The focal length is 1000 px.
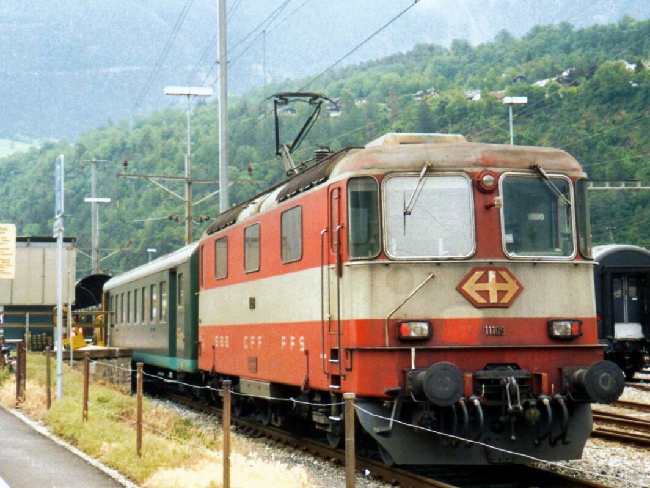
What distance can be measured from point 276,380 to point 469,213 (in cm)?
396

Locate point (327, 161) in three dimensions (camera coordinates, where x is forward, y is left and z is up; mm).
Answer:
(11251, -24, 927)

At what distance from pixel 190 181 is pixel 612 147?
3867 centimetres

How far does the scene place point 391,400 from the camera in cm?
952

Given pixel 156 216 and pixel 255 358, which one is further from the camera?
pixel 156 216

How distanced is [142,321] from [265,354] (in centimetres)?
1090

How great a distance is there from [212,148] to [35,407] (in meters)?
47.7

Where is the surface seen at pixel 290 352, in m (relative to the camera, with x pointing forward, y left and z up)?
(11.99, 0.41, -1.29)

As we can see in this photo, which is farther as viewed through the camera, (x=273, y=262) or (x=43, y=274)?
(x=43, y=274)

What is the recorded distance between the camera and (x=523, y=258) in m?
9.89

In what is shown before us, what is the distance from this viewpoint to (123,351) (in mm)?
24364

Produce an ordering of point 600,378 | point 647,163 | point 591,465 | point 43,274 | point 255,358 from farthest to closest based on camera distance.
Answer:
point 647,163
point 43,274
point 255,358
point 591,465
point 600,378

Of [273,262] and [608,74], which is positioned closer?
[273,262]

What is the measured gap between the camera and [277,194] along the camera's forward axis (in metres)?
13.0

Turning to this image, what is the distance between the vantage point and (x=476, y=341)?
9.68m

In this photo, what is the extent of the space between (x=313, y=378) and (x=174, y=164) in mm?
52144

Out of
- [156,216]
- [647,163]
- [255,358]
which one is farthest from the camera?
[156,216]

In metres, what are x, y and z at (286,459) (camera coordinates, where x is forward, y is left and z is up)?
(12.19, 0.47, -2.62)

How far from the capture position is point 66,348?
25.8 metres

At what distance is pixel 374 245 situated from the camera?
9.82 m

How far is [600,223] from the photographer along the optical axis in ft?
198

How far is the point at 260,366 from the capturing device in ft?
44.0

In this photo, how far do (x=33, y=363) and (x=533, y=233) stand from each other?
1589cm
